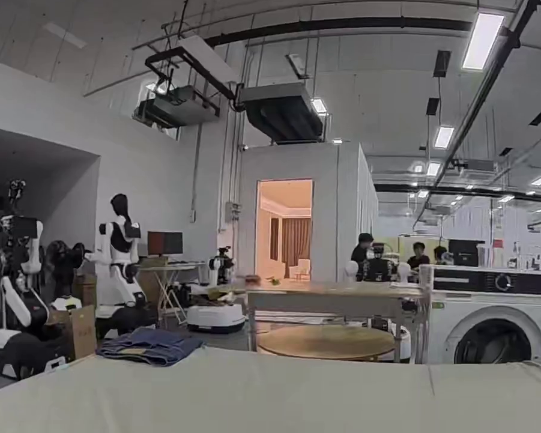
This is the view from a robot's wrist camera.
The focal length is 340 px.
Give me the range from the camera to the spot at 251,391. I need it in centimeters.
67.9 centimeters.
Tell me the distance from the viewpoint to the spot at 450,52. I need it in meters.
6.061 meters.
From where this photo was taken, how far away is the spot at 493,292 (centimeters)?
111.4 centimeters.
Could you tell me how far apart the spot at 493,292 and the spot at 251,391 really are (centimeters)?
102.6 centimeters.
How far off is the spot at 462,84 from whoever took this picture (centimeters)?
696.4 centimeters.
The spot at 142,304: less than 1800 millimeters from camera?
Nope.
